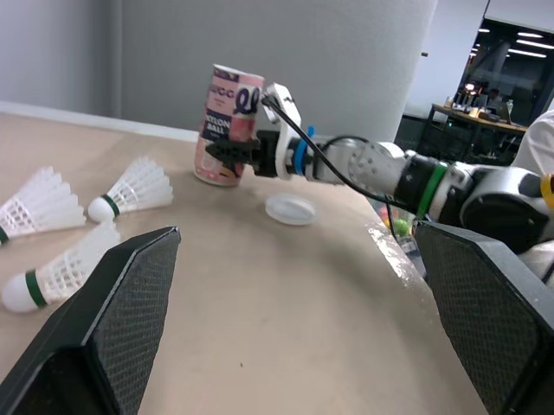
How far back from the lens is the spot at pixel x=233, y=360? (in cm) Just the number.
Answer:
21.8
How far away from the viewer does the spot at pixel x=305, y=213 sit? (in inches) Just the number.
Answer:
17.5
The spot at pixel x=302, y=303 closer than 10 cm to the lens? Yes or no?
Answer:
no
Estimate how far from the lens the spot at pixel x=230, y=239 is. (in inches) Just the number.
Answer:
13.8
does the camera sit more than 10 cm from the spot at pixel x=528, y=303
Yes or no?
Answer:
no
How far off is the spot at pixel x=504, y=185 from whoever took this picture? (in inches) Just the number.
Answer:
12.1
